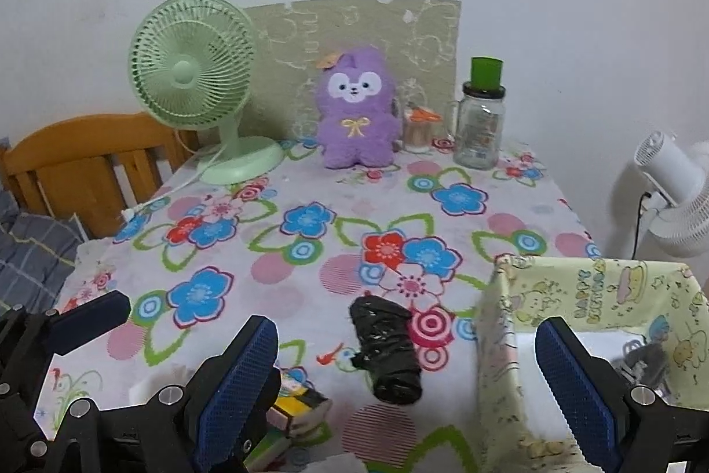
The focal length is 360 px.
Toward the green desk fan @ (191, 55), the purple plush must move in the image in this vertical direction: up.
The way the green desk fan @ (191, 55) must go, vertically in the frame, to land at the white fan @ (696, 210) is down.
The side of the image the purple plush must move toward to reach the green desk fan @ (191, 55) is the left.
To place the purple plush at the white fan @ (696, 210), the robot would have to move it horizontally to the right in the image.
toward the green desk fan @ (191, 55), the camera-relative depth direction for the purple plush: closer
